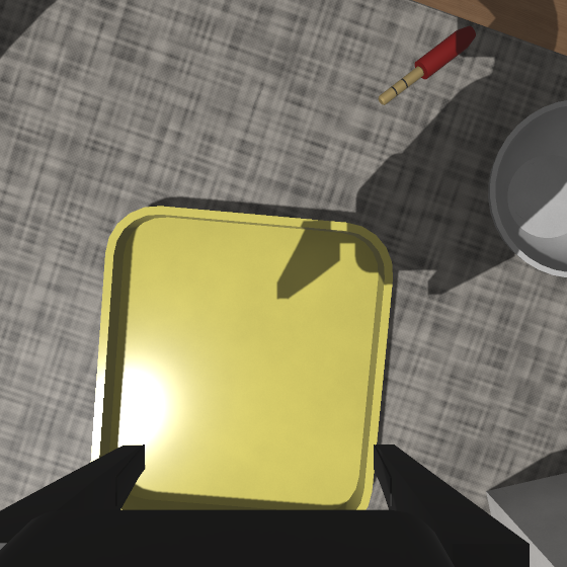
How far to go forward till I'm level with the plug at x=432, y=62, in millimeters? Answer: about 118 millimeters
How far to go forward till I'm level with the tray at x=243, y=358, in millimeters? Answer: about 130 millimeters
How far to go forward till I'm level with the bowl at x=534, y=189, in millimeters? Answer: about 130 millimeters
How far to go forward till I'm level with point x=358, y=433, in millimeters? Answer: about 133 millimeters
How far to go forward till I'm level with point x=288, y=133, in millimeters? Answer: about 130 millimeters
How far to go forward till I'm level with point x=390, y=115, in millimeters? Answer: about 131 millimeters
